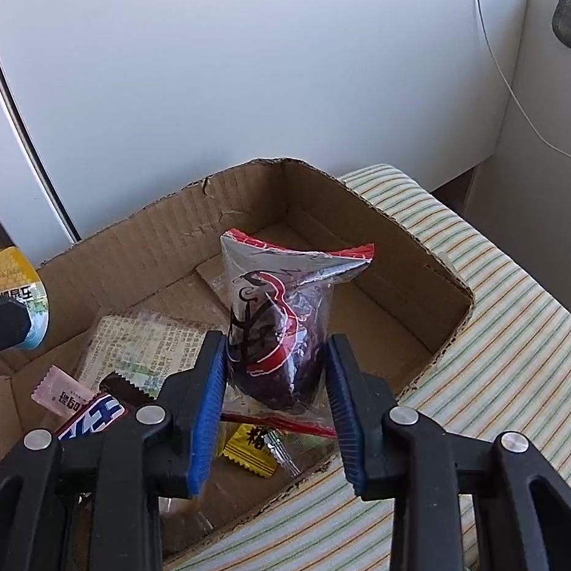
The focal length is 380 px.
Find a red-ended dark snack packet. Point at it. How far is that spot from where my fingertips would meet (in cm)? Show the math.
Where the fingertips would meet: pixel (274, 352), depth ≈ 12.9 cm
Red-ended dark snack packet: pixel (277, 288), depth ≈ 10.7 cm
Ahead = object depth − fingertip depth = 10.7 − 12.9 = -2.2 cm
Right of the fingertips ≈ 0.1 cm
Down from the fingertips ≈ -2.5 cm
Total distance = √(ahead² + right² + down²) = √((-2.2)² + 0.1² + (-2.5)²) = 3.3 cm
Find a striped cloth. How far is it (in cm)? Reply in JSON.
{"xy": [332, 562], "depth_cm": 13.2}
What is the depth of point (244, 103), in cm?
26.4
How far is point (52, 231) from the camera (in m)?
0.227
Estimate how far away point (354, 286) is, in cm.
24.2
